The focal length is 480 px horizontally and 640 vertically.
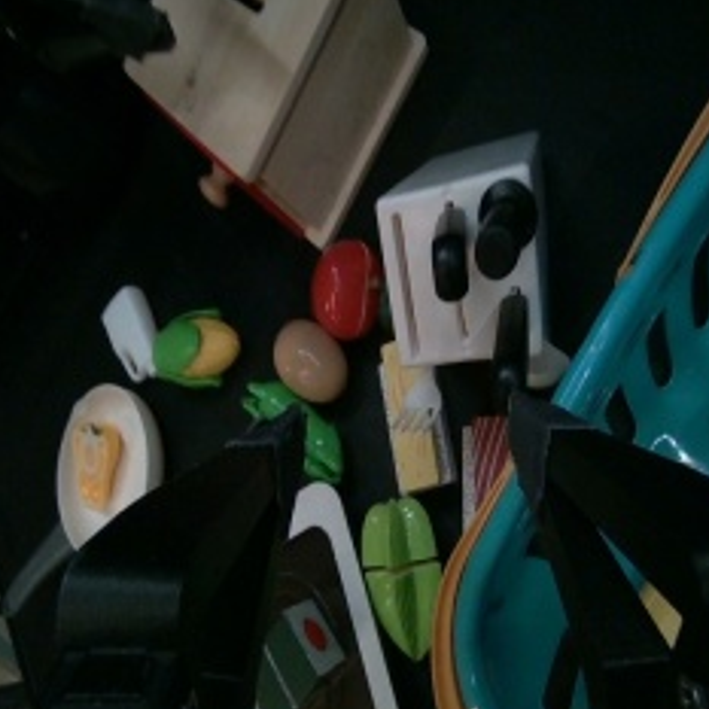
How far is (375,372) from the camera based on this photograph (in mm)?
348

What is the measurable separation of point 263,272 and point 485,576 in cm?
28.1

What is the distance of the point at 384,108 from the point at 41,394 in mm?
419

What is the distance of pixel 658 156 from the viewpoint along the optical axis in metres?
0.290

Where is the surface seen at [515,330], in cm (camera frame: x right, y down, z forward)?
(6.5, -0.7, 18.9)

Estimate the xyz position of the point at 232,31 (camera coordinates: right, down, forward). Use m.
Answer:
(-0.078, -0.155, 0.308)

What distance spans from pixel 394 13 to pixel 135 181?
0.303 m

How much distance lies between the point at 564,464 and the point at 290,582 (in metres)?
0.264

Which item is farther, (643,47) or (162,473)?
(162,473)

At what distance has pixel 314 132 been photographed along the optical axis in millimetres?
323

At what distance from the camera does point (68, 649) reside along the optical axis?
73 mm

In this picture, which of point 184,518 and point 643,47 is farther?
point 643,47

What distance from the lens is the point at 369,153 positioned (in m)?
0.363

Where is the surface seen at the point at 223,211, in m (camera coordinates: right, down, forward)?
(-0.118, -0.097, 0.436)

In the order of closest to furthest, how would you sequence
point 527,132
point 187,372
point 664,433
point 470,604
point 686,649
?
point 686,649 < point 470,604 < point 664,433 < point 527,132 < point 187,372

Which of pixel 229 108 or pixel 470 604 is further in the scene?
pixel 229 108

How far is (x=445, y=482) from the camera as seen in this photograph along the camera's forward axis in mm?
301

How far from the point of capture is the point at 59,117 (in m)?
0.449

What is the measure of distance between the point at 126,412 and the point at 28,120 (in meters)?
0.219

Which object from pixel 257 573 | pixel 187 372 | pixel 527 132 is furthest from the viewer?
pixel 187 372

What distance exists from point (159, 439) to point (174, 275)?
11.6 cm

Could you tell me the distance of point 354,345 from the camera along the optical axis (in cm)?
35.7

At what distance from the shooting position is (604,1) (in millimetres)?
318
